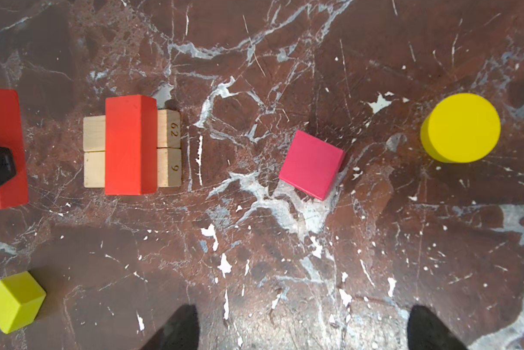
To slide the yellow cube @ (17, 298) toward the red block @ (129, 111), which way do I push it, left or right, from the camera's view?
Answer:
Right
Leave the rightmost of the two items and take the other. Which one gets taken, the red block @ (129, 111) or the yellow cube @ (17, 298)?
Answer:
The yellow cube
